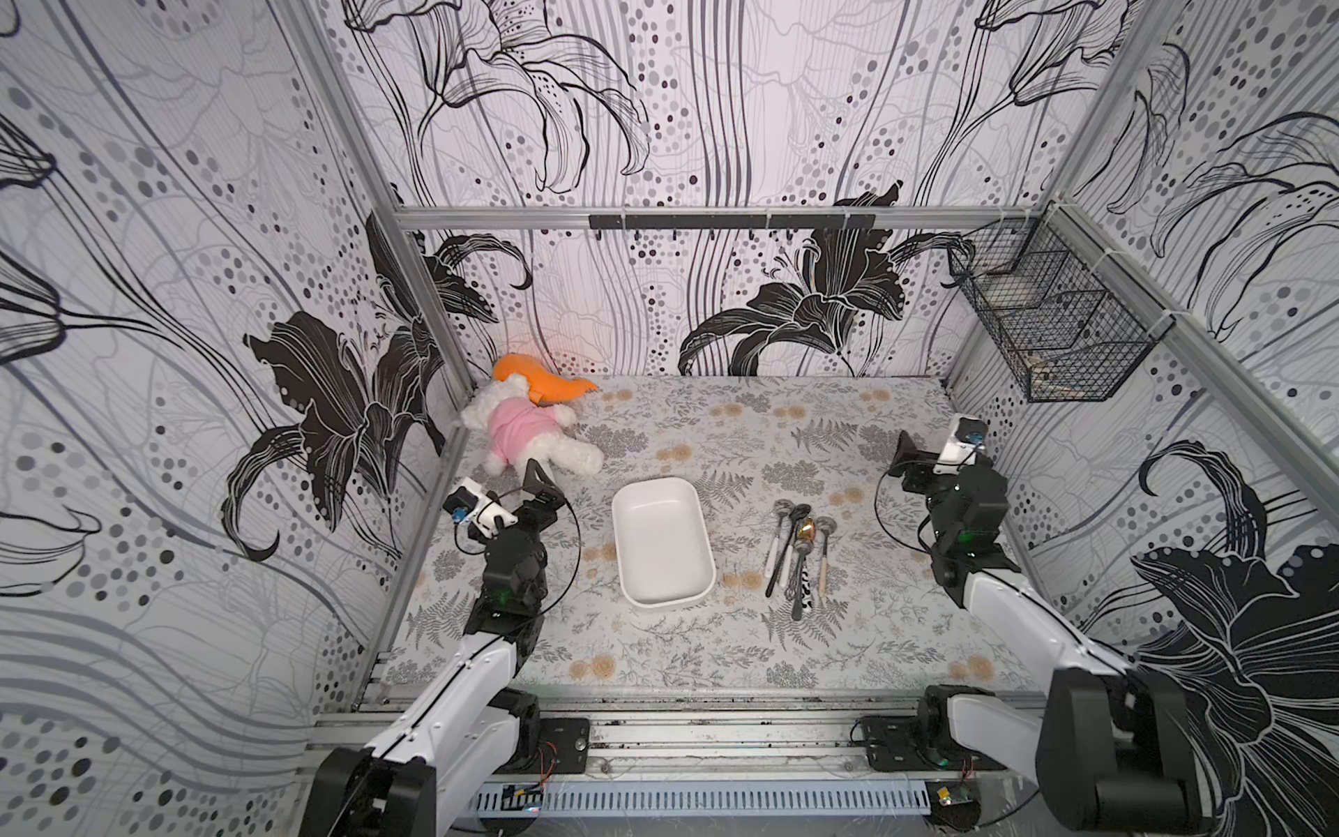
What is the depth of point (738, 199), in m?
0.937
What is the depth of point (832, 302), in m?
1.122
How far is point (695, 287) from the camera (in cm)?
108.4
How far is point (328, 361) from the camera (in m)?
0.792
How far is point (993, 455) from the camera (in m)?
1.124
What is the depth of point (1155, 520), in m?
0.737
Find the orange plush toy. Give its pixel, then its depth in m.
(544, 384), 1.174 m
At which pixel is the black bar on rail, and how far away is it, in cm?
(618, 221), 92.7 cm
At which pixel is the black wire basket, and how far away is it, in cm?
(1061, 312), 90.0 cm
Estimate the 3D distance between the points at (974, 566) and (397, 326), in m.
1.044
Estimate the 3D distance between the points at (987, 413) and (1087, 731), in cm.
86.2
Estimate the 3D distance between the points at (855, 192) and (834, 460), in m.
0.525
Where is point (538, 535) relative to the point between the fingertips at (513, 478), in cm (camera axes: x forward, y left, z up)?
-5.7, -5.6, -7.8
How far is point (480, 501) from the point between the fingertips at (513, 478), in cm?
12.2
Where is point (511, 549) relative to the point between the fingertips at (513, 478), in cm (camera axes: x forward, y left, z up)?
-18.8, -6.1, -6.8
